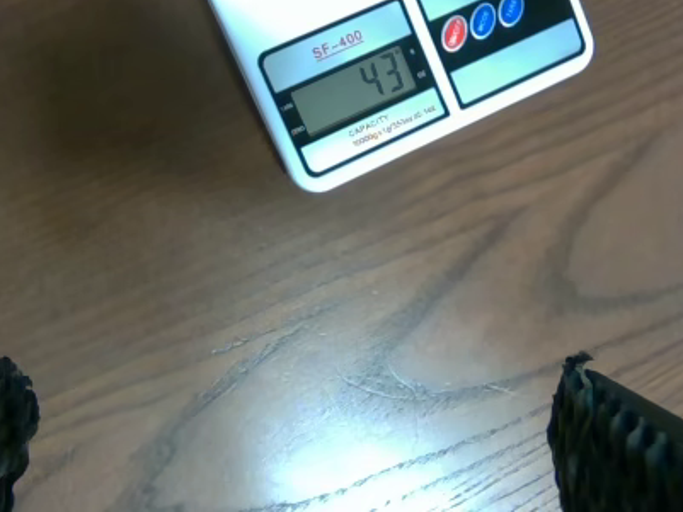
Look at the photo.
Where does the display @ x=370, y=84 sit laterally compared with the fingertips? I need it in centimetres. Answer in a sentence.

The horizontal offset in the image from the tool tip to the display @ x=370, y=84 is 3.1 cm right.

Distance between end-effector fingertips and the scale @ x=397, y=4? I need it in centimetres. Answer in a sentence.

Right now, the scale @ x=397, y=4 is 18.7 cm from the gripper tips.

Teleop check: in the wrist view, should I jog up or down to line up with the display @ x=370, y=84, and how far? I need it in centimetres. Answer in a sentence.

The up/down offset of the display @ x=370, y=84 from the tool axis, in the gripper frame, is 1.6 cm up.

